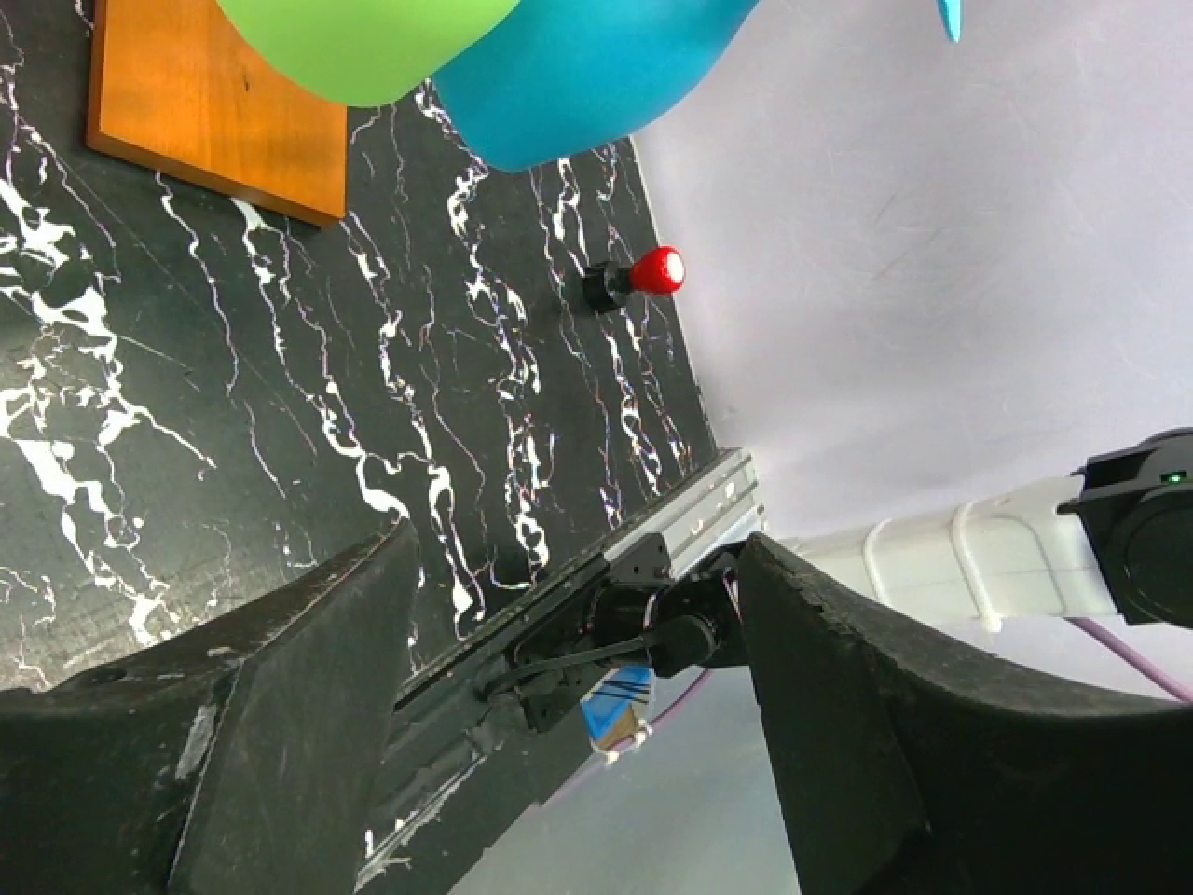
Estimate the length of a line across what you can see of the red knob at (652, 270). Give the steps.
True span ≈ 4.0 cm
Endpoints: (632, 270), (685, 270)
Span in pixels = 685 - 632 = 53 px
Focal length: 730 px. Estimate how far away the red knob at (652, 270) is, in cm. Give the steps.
Depth = focal length * true span / span in pixels = 730 * 4.0 / 53 = 55.1 cm
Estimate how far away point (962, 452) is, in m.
0.637
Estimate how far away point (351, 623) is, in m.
0.108
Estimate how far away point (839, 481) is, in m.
0.719
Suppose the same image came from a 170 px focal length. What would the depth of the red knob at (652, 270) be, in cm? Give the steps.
Depth = focal length * true span / span in pixels = 170 * 4.0 / 53 = 12.8 cm
